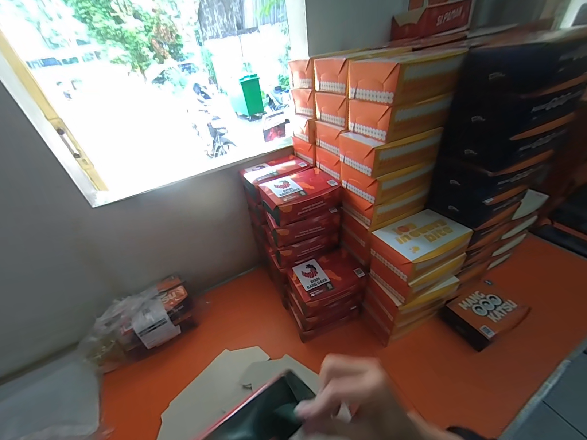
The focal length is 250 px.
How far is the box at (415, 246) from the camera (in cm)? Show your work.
Edges: (371, 254), (472, 231)
True size: about 22.4 cm
Apparent size = sqrt((472 - 371)^2 + (254 - 231)^2) = 104 px
Depth = focal length * true size / apparent size = 250 * 22.4 / 104 = 53.8 cm
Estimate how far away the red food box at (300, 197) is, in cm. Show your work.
Edges: (263, 207), (340, 183)
True size: about 20.0 cm
Apparent size = sqrt((340 - 263)^2 + (207 - 183)^2) = 81 px
Depth = focal length * true size / apparent size = 250 * 20.0 / 81 = 61.7 cm
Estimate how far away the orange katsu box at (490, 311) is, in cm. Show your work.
Edges: (505, 290), (460, 336)
True size: about 16.7 cm
Apparent size = sqrt((505 - 460)^2 + (336 - 290)^2) = 64 px
Depth = focal length * true size / apparent size = 250 * 16.7 / 64 = 65.2 cm
